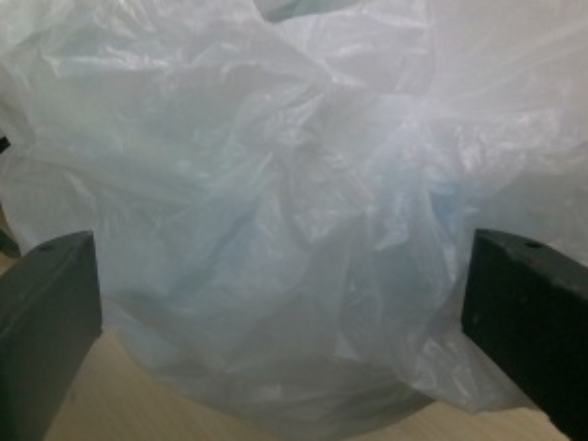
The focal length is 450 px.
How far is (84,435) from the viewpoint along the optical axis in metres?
0.298

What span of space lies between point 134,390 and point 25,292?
0.290m

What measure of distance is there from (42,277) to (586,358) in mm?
88

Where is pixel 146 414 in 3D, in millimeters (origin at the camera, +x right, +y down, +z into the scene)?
(-106, 139, 311)

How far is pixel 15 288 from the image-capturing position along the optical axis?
0.224ft

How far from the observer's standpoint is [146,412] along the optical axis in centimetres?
31.3

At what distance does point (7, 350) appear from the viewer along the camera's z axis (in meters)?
0.059

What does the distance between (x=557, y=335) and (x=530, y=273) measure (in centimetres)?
1.1

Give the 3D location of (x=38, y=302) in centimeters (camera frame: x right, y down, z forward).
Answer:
(-4.0, 1.3, 6.7)

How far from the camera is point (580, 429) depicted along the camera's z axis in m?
0.076

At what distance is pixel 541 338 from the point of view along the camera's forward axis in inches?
3.28

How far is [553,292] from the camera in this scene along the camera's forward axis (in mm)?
80

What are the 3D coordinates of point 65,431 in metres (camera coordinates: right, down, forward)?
(-0.160, 0.148, 0.298)

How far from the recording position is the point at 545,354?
8.3cm

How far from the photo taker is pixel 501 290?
91 millimetres
